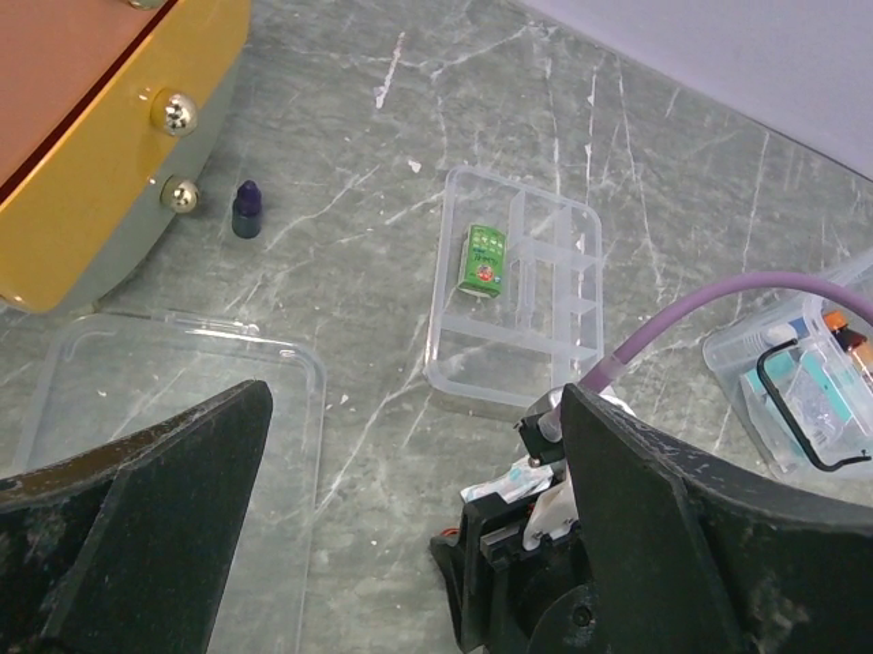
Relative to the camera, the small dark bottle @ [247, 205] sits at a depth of 0.364 metres.
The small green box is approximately 0.037 metres in width.
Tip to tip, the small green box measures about 0.059 metres.
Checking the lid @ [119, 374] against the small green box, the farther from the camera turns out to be the small green box.
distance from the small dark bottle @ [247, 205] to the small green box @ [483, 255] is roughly 0.188 metres
